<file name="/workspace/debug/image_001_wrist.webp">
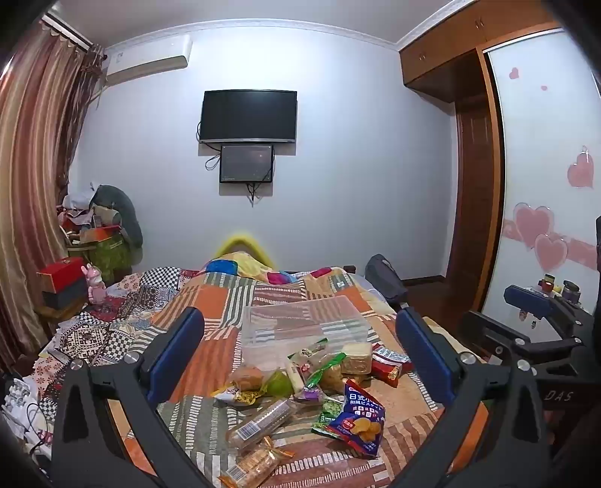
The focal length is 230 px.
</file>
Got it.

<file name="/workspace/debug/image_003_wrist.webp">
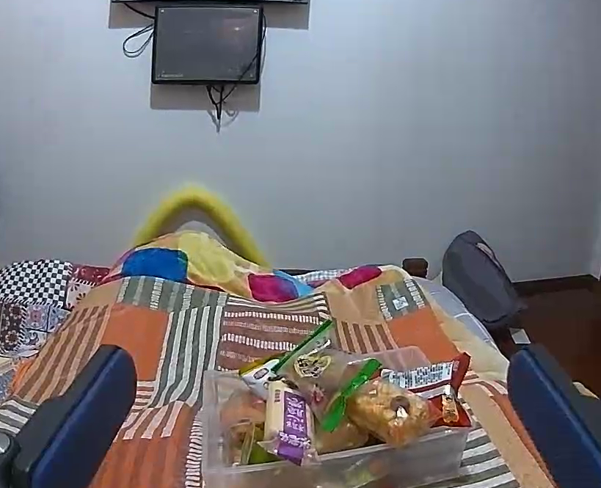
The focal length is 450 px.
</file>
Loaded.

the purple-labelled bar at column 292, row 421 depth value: 0.4 m
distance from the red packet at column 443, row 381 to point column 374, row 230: 1.5 m
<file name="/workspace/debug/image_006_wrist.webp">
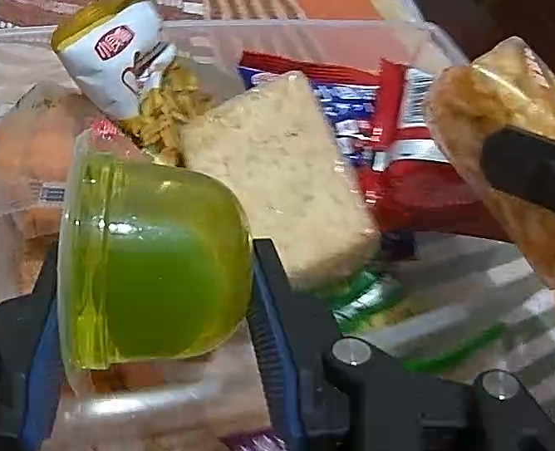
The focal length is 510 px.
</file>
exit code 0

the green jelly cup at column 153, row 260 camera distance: 0.1 m
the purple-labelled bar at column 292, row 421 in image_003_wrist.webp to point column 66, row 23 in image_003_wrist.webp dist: 1.7 m
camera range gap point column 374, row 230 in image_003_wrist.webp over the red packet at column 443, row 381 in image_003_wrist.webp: 1.5 m
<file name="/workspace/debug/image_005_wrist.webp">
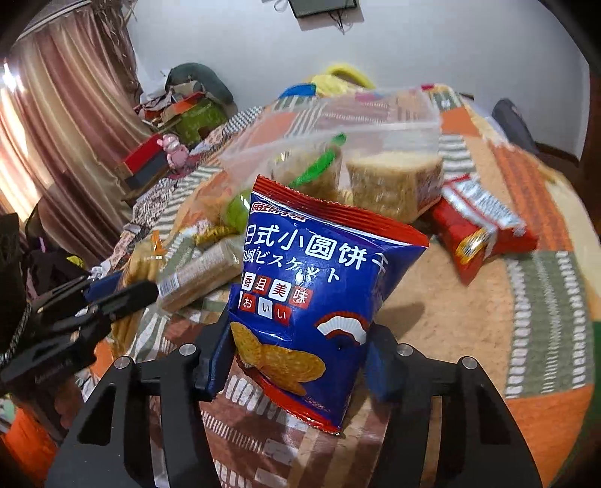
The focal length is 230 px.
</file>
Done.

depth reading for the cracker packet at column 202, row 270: 0.2 m
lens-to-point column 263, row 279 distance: 0.1 m
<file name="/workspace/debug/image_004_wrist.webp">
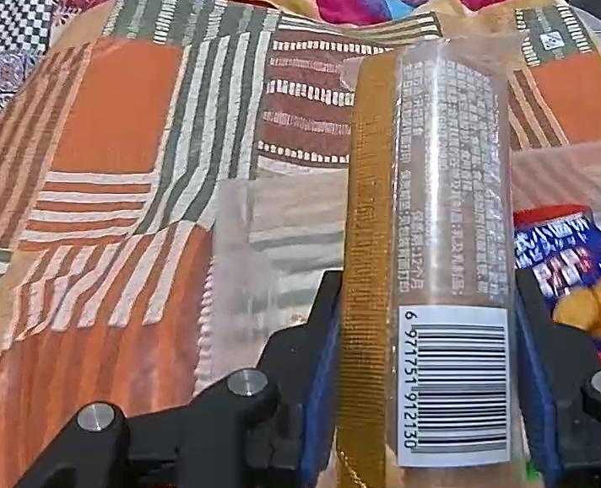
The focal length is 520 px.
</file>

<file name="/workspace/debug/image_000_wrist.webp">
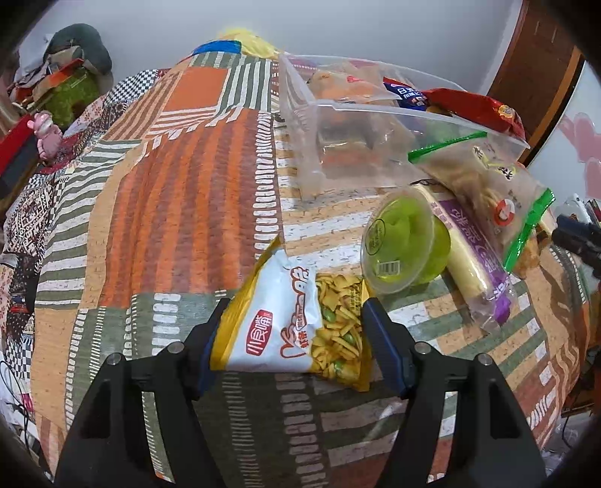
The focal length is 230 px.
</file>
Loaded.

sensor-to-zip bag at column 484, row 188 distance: 0.1 m
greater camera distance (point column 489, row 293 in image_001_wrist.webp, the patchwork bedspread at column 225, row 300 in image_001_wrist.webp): point column 489, row 293 in image_001_wrist.webp
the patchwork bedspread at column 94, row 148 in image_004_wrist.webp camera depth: 0.5 m
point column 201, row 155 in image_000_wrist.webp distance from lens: 0.2 m
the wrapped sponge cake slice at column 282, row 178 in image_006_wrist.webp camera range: 0.2 m
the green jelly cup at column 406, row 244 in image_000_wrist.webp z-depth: 0.1 m
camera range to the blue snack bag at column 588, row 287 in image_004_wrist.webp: 0.2 m
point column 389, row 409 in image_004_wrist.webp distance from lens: 0.1 m
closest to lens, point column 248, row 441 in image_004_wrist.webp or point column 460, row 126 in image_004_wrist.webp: point column 248, row 441 in image_004_wrist.webp
